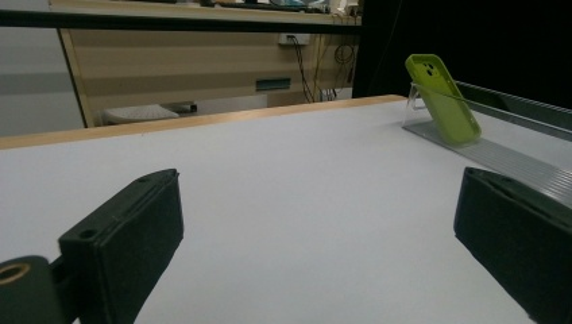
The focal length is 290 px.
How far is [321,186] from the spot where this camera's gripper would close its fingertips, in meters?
0.195

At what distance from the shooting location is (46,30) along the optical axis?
104.7cm

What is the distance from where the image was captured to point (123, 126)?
18.01 inches

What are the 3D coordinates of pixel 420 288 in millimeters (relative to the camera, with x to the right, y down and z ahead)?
(92, 87, 200)

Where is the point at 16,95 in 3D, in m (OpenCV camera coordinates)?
(-1.010, -0.251, 1.089)

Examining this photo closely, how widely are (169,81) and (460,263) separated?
139.7 centimetres

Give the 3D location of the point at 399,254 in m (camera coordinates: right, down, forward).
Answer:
(0.088, 0.072, 0.227)

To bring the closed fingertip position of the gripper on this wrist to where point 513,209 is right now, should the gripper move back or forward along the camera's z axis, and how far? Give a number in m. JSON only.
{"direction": "back", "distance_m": 0.040}

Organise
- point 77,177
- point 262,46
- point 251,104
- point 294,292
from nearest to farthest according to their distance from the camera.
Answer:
point 294,292 → point 77,177 → point 262,46 → point 251,104

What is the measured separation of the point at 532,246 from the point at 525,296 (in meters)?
0.013

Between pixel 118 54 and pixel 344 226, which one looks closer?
pixel 344 226

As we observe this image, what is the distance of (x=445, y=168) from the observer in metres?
0.365

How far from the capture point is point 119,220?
0.211 feet

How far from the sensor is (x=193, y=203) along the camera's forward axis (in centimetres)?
26.8

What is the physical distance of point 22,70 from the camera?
3.491ft

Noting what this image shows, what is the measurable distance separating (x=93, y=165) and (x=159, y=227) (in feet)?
0.942

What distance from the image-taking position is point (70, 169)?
0.984 ft

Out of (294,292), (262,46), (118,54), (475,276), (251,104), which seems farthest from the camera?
(251,104)

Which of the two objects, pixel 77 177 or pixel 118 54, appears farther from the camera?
pixel 118 54

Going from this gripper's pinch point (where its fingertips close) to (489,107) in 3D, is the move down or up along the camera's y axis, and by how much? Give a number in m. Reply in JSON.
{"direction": "up", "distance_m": 0.077}

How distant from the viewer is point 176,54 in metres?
1.311

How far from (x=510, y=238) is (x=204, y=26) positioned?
1126 mm

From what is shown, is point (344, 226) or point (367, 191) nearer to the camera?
point (344, 226)

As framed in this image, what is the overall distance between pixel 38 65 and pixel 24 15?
1.166 ft

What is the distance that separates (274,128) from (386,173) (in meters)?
0.176

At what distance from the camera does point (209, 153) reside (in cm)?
35.4

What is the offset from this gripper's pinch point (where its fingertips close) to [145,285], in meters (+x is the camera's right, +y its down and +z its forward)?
(-0.045, 0.023, -0.041)
